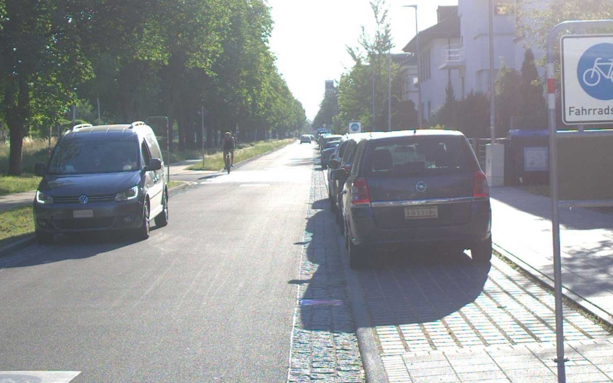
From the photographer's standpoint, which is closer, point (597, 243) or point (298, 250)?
point (597, 243)

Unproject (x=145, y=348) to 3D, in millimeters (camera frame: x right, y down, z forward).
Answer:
(-1235, 1194, 10891)

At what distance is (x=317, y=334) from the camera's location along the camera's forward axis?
1180 cm

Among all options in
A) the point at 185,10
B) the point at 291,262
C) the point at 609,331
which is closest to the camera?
the point at 609,331

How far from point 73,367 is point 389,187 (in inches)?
278

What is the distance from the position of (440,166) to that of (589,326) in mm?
5251

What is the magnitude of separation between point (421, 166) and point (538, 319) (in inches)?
187

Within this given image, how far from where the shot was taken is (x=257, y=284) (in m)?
15.7

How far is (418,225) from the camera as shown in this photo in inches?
646

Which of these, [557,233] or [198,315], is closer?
[198,315]

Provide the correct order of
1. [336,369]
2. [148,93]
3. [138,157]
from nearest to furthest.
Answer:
[336,369], [138,157], [148,93]

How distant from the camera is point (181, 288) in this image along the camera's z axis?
1527 centimetres

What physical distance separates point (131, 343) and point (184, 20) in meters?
34.9

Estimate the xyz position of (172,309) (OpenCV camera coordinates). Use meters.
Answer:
(-1.26, 1.10, 13.32)

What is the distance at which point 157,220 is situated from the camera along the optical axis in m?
22.4

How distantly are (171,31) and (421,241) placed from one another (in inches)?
1181

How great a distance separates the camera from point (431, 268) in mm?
16679

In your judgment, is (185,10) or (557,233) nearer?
(557,233)

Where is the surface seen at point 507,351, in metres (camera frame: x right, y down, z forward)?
(1.44, 1.14, 10.18)

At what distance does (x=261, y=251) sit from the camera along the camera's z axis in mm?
19722

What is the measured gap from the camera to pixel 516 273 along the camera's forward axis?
1584 cm

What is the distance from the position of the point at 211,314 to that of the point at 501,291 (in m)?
3.08

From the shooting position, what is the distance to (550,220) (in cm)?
2257
